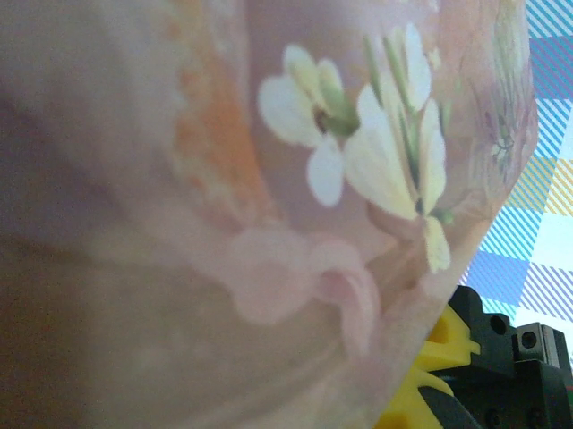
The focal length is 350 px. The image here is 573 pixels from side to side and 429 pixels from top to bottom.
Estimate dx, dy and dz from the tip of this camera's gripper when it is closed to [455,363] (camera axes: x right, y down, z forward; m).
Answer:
(0.050, 0.008, 0.008)

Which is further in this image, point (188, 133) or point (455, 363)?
point (455, 363)

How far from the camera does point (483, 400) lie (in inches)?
4.55

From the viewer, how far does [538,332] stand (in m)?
0.120

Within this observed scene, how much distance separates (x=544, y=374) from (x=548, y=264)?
0.596 meters

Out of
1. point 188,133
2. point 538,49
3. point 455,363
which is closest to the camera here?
point 188,133

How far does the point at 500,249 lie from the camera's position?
2.017 feet

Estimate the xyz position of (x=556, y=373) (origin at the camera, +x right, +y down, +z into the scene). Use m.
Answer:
(0.087, 0.050, 0.110)

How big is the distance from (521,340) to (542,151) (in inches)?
22.10

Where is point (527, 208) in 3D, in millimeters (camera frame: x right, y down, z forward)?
(410, -12, 579)

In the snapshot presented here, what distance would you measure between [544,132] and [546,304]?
288 millimetres

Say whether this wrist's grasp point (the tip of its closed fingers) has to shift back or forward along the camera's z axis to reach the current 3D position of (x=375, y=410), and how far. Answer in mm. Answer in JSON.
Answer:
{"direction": "back", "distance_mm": 35}

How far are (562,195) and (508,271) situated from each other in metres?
0.153

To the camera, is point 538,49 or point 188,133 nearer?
point 188,133

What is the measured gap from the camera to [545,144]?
54.7cm

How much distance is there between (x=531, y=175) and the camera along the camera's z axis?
56.6 cm

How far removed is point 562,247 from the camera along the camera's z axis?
56.3 centimetres

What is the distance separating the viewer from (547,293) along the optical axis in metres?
0.588

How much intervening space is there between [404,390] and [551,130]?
2.110 feet

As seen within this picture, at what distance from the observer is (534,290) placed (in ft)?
1.962

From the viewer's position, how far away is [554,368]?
0.111 meters

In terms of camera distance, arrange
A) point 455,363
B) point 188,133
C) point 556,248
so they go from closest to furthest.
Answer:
1. point 188,133
2. point 455,363
3. point 556,248

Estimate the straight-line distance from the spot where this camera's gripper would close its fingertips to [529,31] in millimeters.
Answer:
658

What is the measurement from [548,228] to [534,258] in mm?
57

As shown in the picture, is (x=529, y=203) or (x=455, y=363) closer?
(x=455, y=363)

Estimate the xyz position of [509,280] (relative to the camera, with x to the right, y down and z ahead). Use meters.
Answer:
(0.405, 0.114, 0.617)
